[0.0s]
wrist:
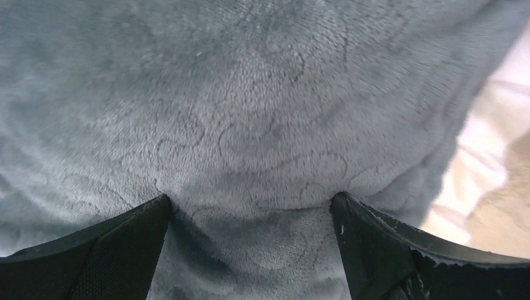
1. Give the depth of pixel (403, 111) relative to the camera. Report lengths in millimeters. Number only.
140
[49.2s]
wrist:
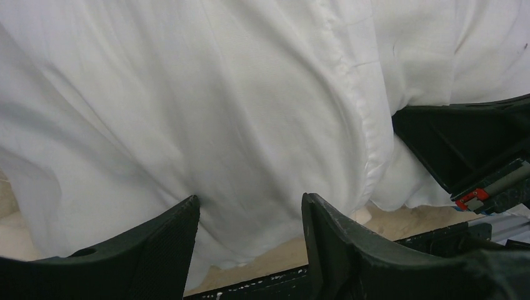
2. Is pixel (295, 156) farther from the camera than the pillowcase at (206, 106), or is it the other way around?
pixel (295, 156)
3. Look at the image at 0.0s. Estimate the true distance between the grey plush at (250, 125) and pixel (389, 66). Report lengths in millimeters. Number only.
76
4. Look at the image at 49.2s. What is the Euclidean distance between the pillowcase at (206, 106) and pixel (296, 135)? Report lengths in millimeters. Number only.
52
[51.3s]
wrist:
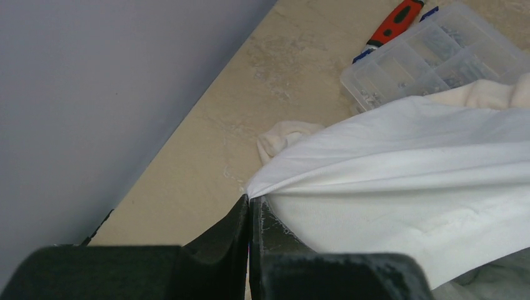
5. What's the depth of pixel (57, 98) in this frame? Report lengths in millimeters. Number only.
269
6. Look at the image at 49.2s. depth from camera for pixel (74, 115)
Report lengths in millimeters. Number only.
136
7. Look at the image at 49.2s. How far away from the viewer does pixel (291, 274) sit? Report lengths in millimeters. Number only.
348
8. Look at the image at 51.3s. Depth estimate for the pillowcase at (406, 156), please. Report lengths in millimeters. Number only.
154
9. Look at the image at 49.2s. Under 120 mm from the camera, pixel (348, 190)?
nope
